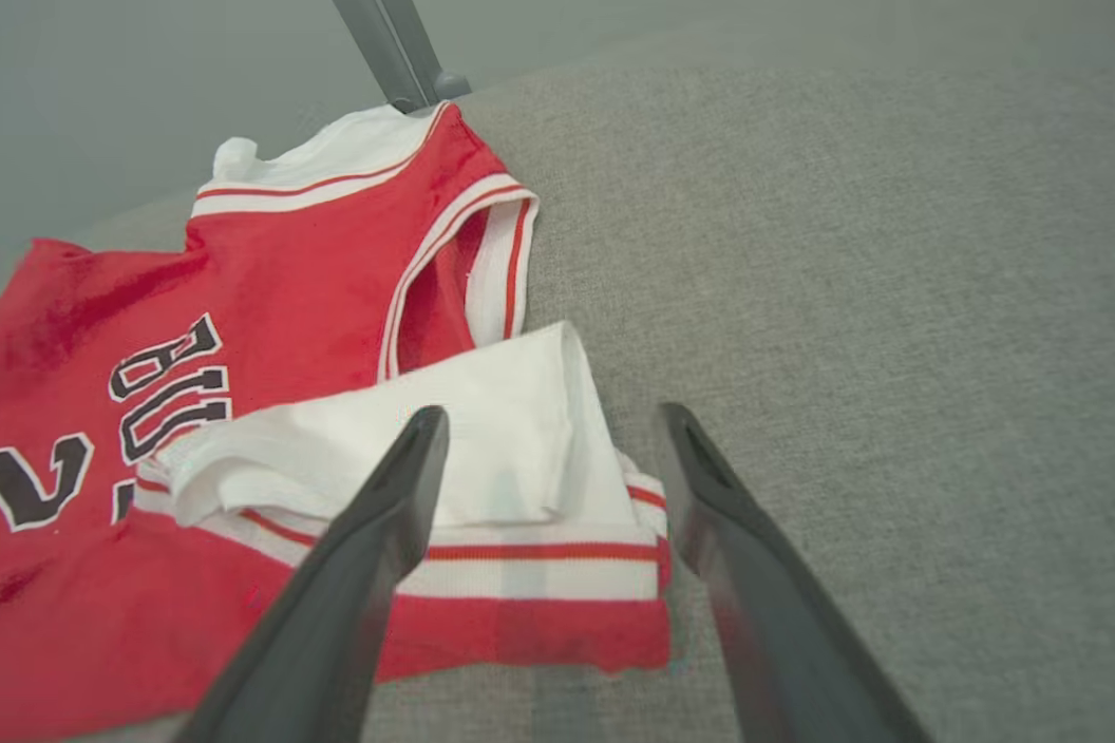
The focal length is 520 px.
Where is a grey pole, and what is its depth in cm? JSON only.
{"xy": [394, 46], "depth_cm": 56.2}
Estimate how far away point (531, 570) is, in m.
0.13
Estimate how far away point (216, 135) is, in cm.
61.6
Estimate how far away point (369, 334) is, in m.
0.21
